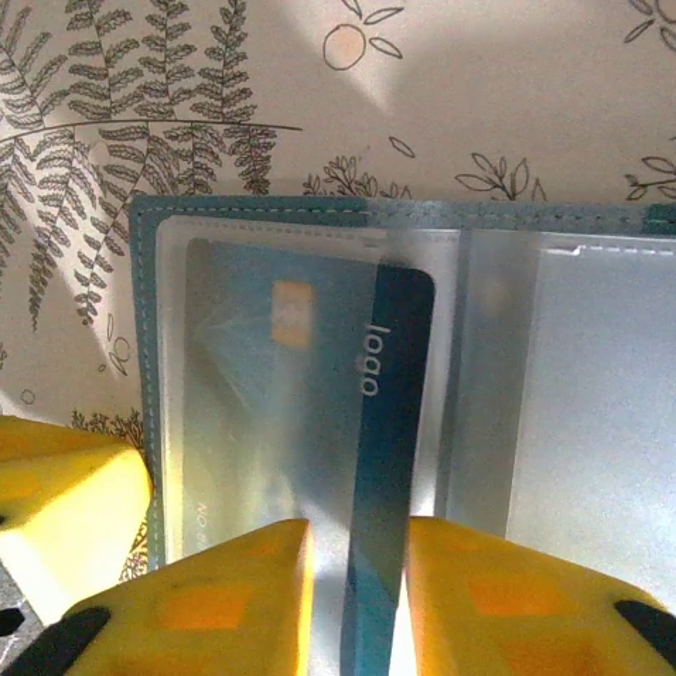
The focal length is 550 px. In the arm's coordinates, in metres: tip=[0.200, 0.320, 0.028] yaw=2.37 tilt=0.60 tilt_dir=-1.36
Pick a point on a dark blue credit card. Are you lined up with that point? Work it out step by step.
Dark blue credit card: pixel (383, 450)
Going straight down, the gripper lands at: (366, 540)
Error right in the picture ≈ 0.004 m
Error up in the picture ≈ 0.016 m
Picture right, in the arm's axes = (cos(yaw), sin(yaw)) = (cos(2.37), sin(2.37)) = (-0.717, 0.697)
Picture up, in the arm's axes = (-sin(yaw), cos(yaw)) = (-0.697, -0.717)
Move = error right * picture right + error up * picture up = 0.004 * (-0.717, 0.697) + 0.016 * (-0.697, -0.717) = (-0.014, -0.009) m
New position = tip + move = (0.200, 0.320) + (-0.014, -0.009) = (0.186, 0.311) m
Distance to move = sqrt((-0.014)^2 + (-0.009)^2) = 0.017 m
Lined up (within 0.02 m)? 0.017 < 0.02, so yes
